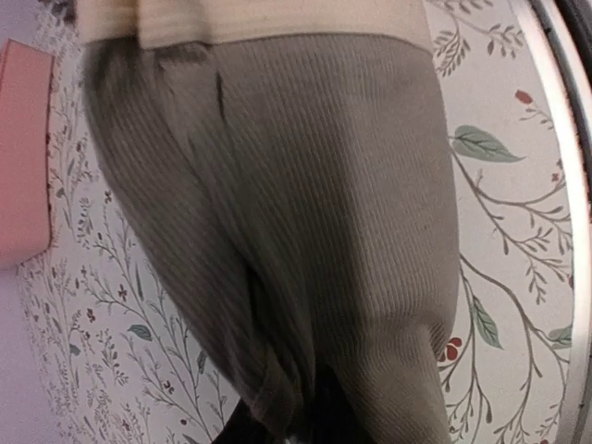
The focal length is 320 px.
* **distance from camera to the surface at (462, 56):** 12 cm
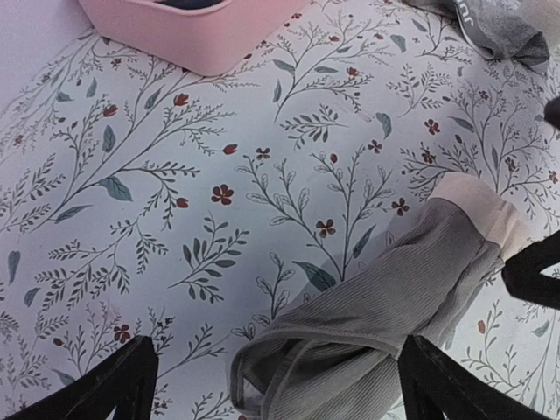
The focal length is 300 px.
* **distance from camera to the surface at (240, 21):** 22 cm
